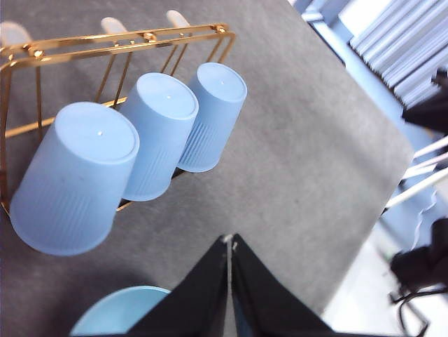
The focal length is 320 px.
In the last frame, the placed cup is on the left.
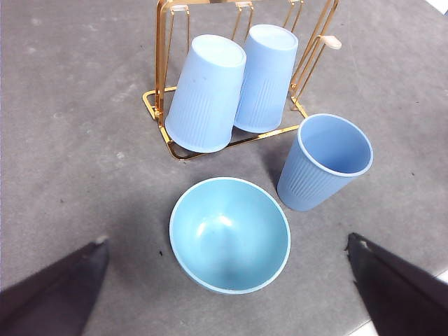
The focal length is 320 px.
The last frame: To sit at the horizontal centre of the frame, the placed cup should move left.
